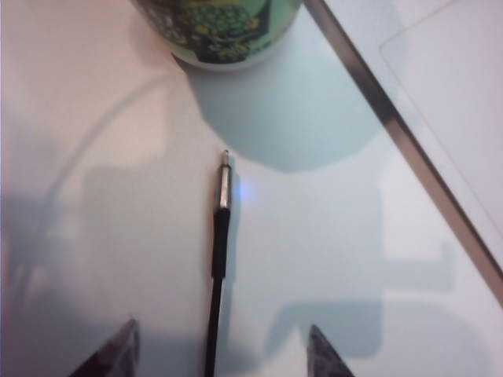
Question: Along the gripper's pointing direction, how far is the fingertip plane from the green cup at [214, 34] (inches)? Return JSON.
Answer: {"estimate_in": 2.7}

